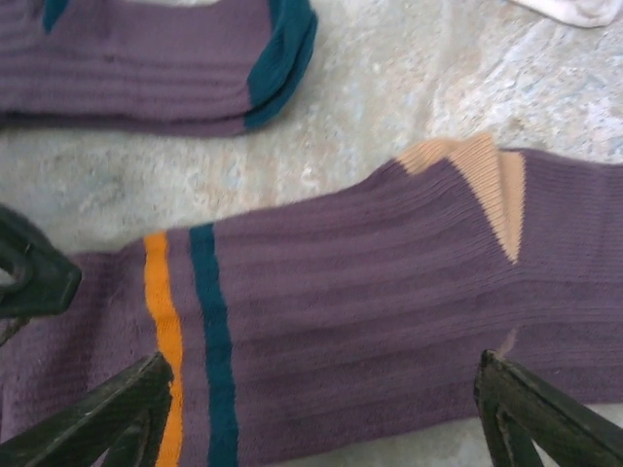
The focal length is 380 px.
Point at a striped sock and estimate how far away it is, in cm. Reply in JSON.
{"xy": [370, 321], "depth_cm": 13.1}
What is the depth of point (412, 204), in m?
0.136
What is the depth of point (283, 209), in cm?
14.9
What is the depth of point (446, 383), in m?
0.125
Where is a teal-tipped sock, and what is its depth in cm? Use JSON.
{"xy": [146, 68], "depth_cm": 18.4}
